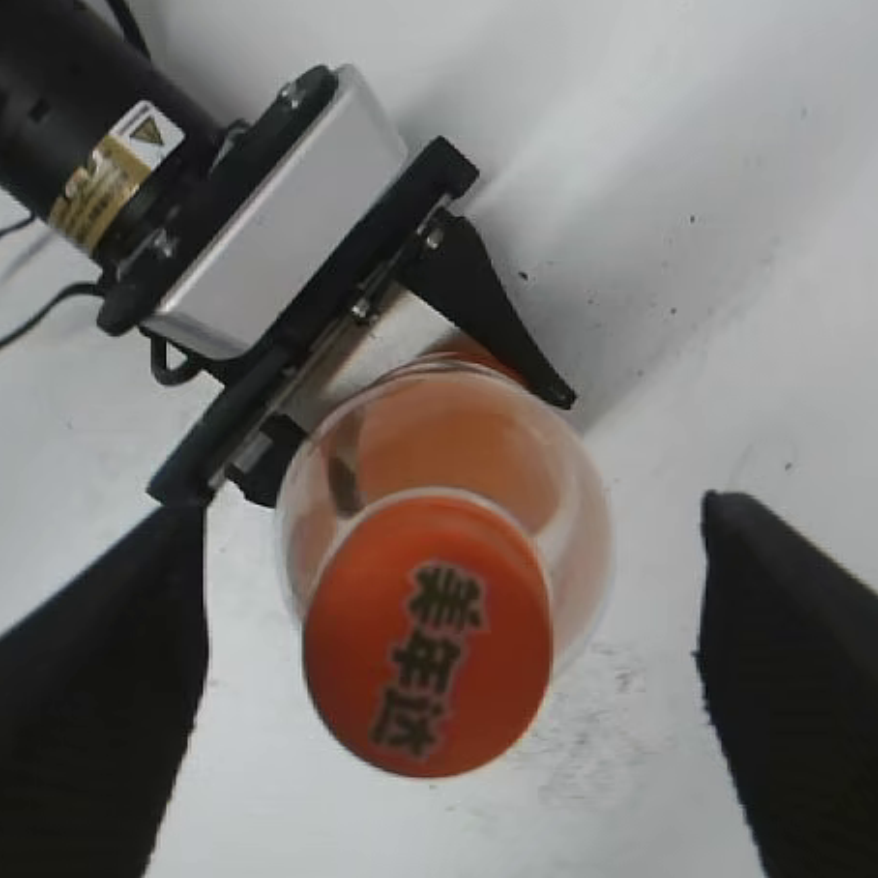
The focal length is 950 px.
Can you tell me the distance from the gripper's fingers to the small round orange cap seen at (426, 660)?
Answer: 0.017 meters
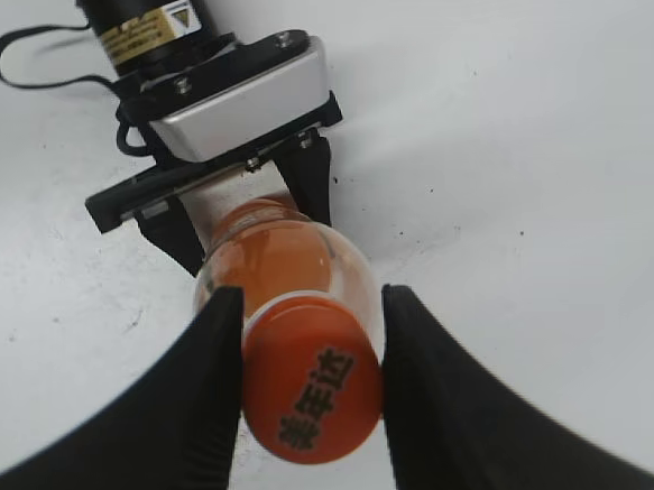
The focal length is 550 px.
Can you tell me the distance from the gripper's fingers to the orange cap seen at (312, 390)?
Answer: 0.016 meters
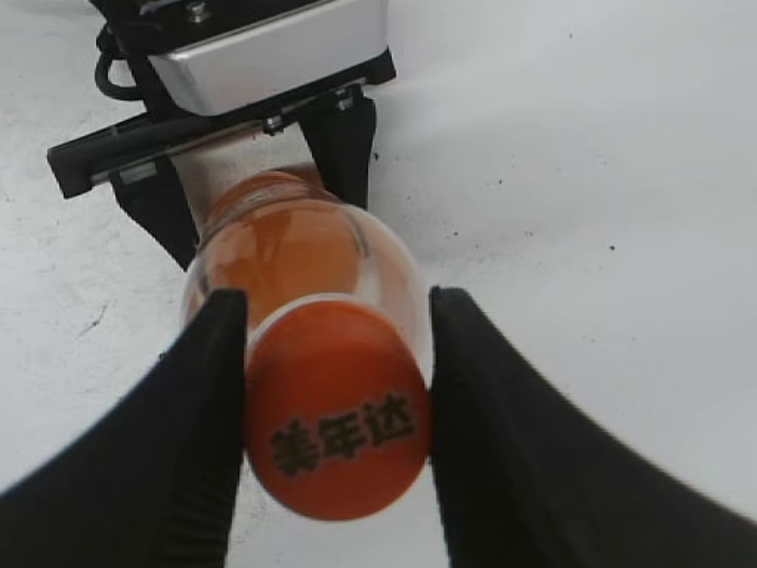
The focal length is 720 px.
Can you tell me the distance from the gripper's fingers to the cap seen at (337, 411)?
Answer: 0.014 meters
